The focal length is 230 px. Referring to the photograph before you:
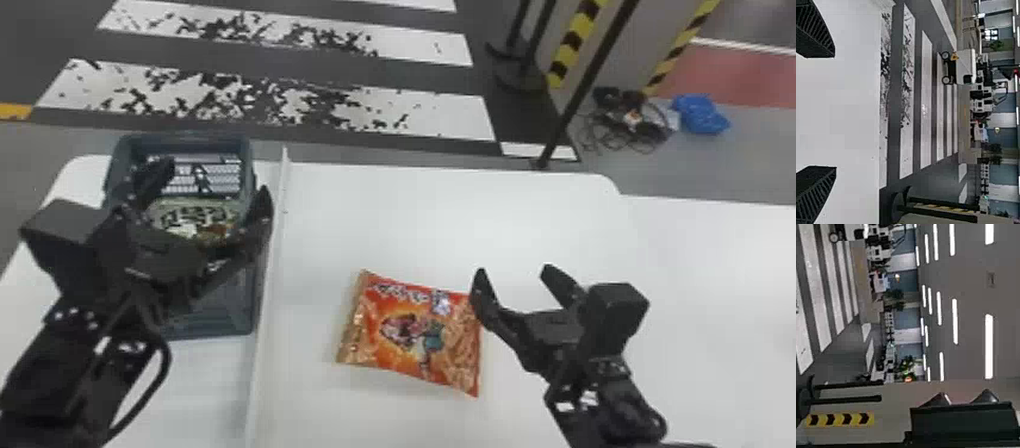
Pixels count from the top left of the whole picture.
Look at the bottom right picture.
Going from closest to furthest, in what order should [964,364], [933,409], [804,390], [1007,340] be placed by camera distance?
[933,409], [804,390], [1007,340], [964,364]

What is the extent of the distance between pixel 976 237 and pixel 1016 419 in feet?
12.166

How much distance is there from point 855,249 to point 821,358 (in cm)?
425.8

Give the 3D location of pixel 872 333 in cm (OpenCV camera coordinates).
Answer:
(-142.8, -10.3, 903.9)

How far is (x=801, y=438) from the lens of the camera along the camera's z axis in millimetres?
2305

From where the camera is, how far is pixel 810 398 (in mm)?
2519

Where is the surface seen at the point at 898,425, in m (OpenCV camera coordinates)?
(-0.115, 0.948, 2.454)

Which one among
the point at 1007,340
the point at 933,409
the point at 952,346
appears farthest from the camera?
the point at 952,346

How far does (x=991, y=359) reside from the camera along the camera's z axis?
169.77 inches

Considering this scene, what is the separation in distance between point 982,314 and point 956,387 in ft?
6.611

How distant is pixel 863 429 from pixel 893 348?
1035.6 cm

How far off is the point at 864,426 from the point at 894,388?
2.356 ft

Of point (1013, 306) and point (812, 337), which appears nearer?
point (812, 337)

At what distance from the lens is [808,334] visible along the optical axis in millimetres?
2689

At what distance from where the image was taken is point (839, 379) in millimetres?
3975

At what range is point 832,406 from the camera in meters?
2.554

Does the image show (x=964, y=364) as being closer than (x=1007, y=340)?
No

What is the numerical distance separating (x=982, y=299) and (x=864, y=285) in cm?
374.8

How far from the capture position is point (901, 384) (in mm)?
3143

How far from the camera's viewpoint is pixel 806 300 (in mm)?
2739

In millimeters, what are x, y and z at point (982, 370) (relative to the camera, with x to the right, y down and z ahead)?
(1426, 675, 4822)

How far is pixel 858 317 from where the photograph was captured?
6.300 m

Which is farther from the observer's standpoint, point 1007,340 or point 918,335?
point 918,335
